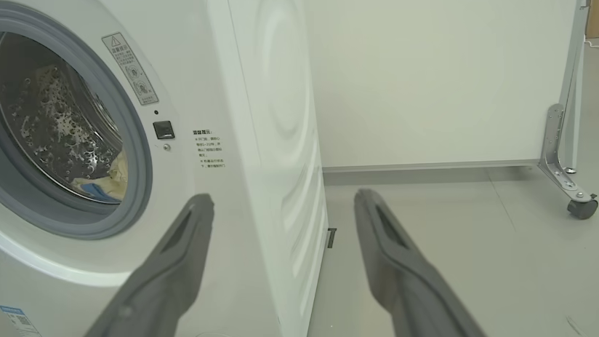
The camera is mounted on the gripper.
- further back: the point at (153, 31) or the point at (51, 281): the point at (51, 281)
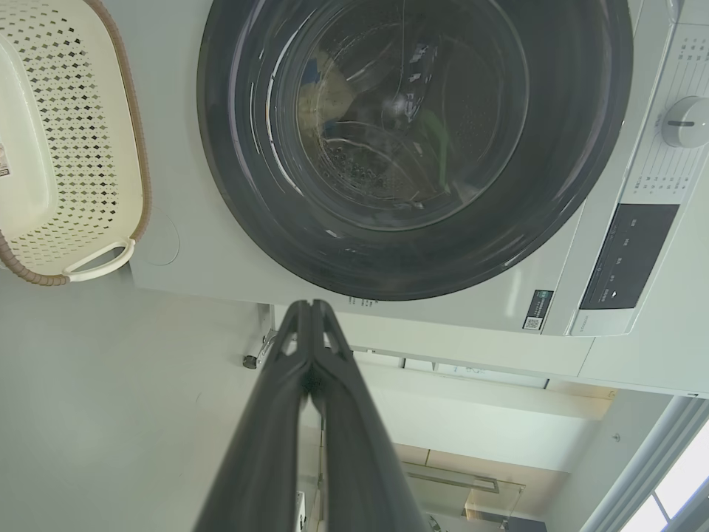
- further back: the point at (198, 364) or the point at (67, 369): the point at (198, 364)
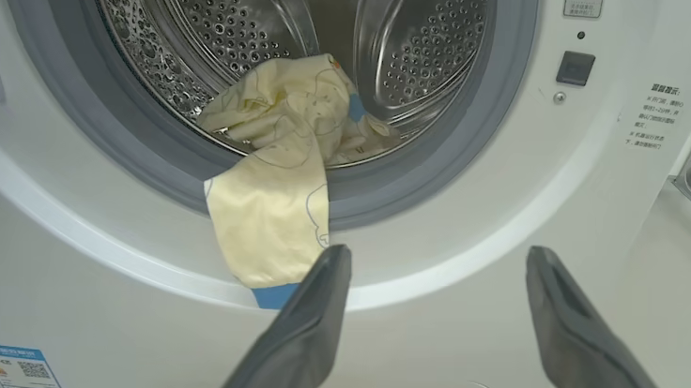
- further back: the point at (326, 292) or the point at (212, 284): the point at (212, 284)
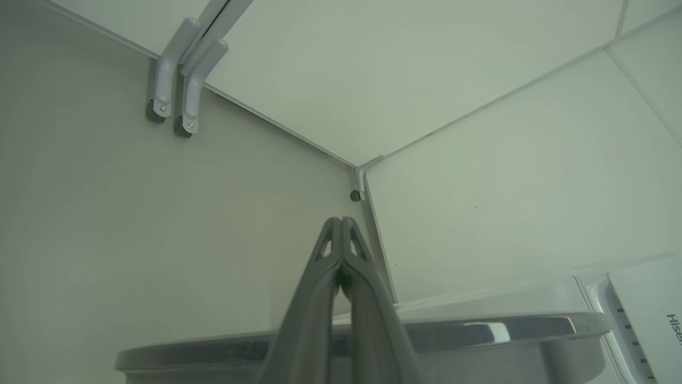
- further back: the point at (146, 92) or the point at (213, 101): the point at (213, 101)
